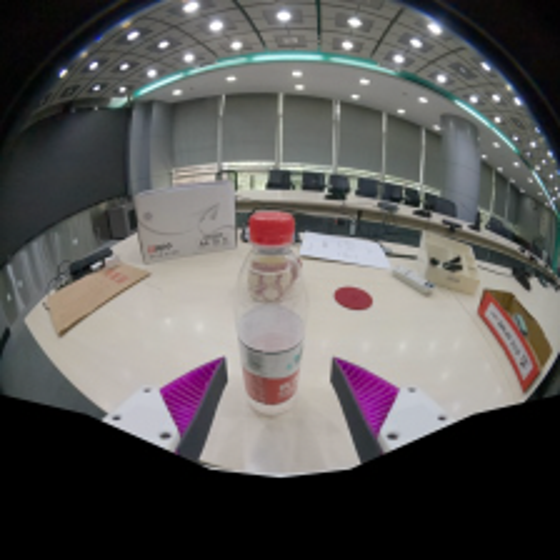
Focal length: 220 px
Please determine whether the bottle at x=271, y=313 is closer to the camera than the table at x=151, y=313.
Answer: Yes
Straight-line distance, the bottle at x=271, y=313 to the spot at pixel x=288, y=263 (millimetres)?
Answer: Roughly 39 mm
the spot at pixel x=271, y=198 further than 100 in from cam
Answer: No
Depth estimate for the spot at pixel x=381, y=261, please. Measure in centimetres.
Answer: Roughly 65 cm
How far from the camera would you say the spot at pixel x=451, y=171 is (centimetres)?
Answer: Roughly 287 cm
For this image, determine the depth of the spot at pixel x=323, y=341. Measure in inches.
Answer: Roughly 14 in
